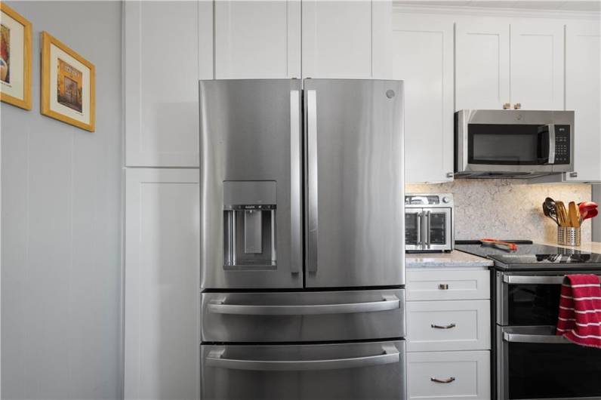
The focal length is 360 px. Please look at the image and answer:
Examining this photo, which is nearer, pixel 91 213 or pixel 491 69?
pixel 91 213

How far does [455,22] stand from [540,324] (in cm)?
180

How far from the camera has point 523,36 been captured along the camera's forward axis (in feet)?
7.38

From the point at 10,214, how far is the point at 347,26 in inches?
63.6

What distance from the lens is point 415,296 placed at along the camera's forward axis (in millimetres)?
1858

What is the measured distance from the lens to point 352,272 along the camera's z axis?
154 centimetres

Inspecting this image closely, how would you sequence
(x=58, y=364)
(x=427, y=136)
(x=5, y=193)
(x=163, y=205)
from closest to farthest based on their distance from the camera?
(x=5, y=193)
(x=58, y=364)
(x=163, y=205)
(x=427, y=136)

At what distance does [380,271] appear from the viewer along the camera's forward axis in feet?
5.10

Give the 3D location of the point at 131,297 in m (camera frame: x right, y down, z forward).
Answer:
(-0.83, 0.48, 1.75)

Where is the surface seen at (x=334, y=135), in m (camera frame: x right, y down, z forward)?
(0.15, -0.28, 1.53)

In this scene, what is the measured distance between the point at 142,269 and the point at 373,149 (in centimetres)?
124

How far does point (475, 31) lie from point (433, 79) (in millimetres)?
410

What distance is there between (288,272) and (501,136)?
1622 millimetres

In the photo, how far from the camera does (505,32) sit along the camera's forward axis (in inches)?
88.3

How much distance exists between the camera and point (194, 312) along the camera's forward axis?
177 cm

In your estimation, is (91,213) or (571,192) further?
(571,192)

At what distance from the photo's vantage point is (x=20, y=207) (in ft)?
3.85

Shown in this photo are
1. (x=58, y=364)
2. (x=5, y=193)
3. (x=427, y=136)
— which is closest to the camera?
(x=5, y=193)

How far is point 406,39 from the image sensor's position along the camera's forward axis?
220 cm

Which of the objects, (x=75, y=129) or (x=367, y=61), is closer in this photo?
(x=75, y=129)

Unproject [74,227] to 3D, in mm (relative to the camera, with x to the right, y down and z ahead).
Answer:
(-922, 112, 1459)

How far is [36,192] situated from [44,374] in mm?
655

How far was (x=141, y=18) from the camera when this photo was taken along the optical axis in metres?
1.77
